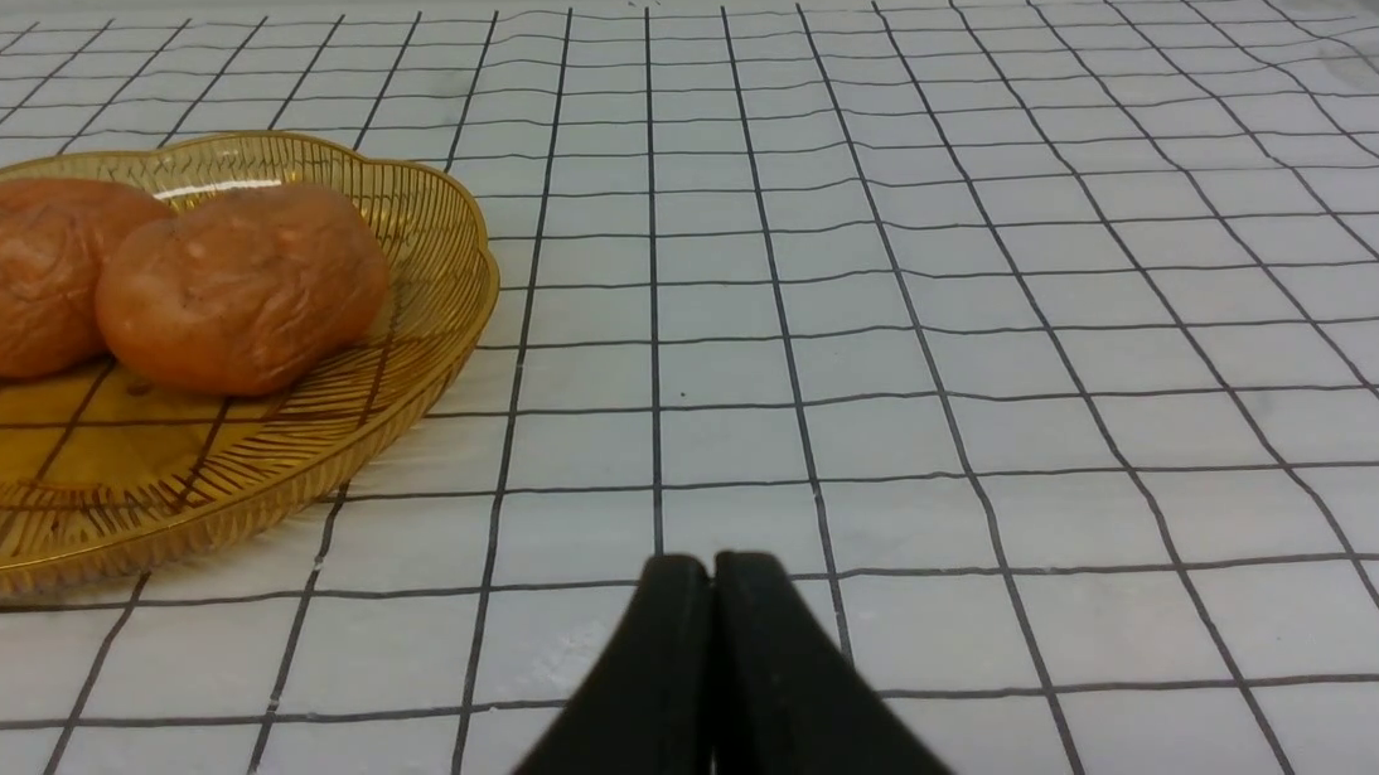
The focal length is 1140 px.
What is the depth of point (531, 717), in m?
0.28
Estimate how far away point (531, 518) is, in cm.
33.8
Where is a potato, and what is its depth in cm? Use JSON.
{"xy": [243, 285], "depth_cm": 35.5}
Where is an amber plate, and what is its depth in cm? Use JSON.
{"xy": [53, 483], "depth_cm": 35.5}
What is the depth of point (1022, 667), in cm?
28.9
